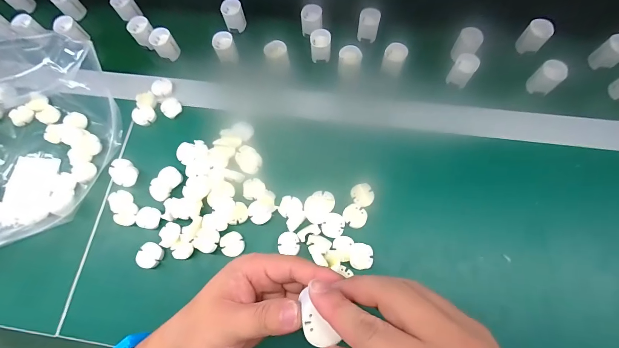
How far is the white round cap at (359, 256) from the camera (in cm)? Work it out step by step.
Edges: (361, 242), (361, 270)
Physical span ≈ 3.0 cm
Span in the image = 270 − 242 = 28 px
Focal length ≈ 300 px
Depth = focal length × physical span ÷ span in the image = 300 × 3.0 ÷ 28 = 32.1 cm
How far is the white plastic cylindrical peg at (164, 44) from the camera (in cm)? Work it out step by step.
Edges: (153, 29), (176, 59)
Physical span ≈ 5.6 cm
Span in the image = √((176 − 153)² + (59 − 29)²) = 38 px
Depth = focal length × physical span ÷ span in the image = 300 × 5.6 ÷ 38 = 44.2 cm
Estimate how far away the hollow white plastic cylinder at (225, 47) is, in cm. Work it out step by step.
Edges: (221, 31), (233, 63)
Physical span ≈ 4.8 cm
Span in the image = √((233 − 221)² + (63 − 31)²) = 34 px
Depth = focal length × physical span ÷ span in the image = 300 × 4.8 ÷ 34 = 42.4 cm
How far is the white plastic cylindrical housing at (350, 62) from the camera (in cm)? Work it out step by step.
Edges: (349, 44), (349, 79)
Physical span ≈ 4.7 cm
Span in the image = 79 − 44 = 35 px
Depth = focal length × physical span ÷ span in the image = 300 × 4.7 ÷ 35 = 40.3 cm
